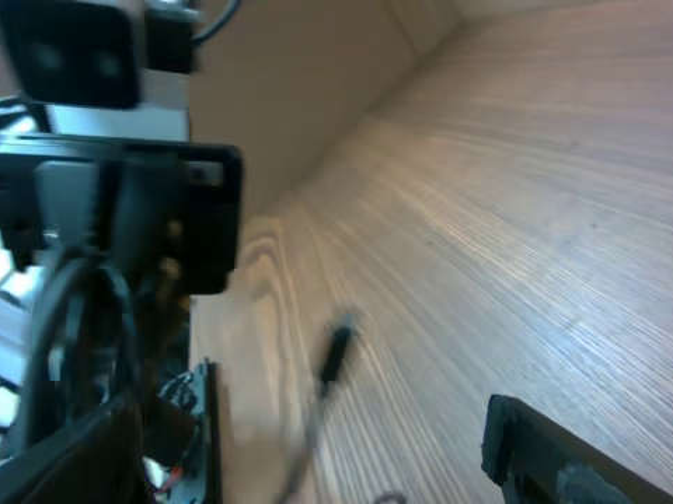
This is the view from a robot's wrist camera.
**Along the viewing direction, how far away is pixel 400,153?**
720 millimeters

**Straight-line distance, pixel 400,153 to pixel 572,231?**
366 millimeters

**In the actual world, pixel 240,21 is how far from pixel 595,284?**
773 millimeters

